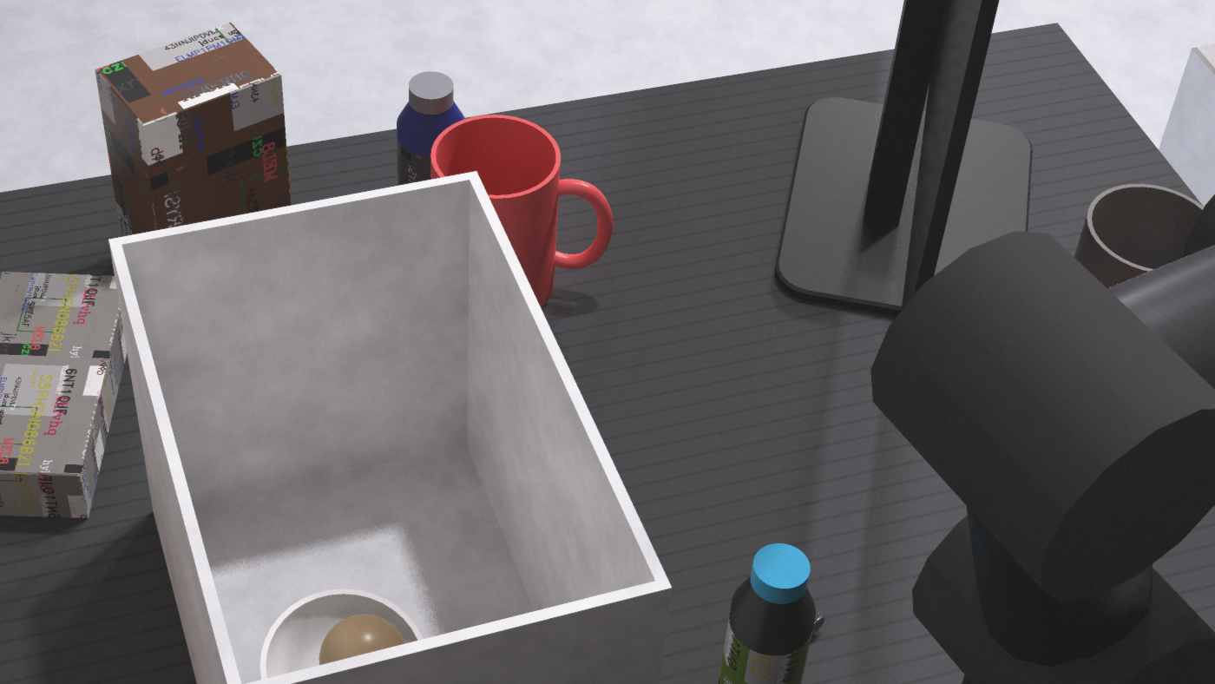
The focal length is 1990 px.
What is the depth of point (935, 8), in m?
1.267
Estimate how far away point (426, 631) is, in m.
1.138
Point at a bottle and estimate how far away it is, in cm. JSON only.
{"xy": [770, 621], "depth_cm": 104.4}
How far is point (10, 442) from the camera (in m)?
1.172
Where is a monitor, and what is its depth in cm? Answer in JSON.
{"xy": [874, 203], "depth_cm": 138.7}
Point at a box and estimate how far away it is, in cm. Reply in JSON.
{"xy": [194, 132], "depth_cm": 123.3}
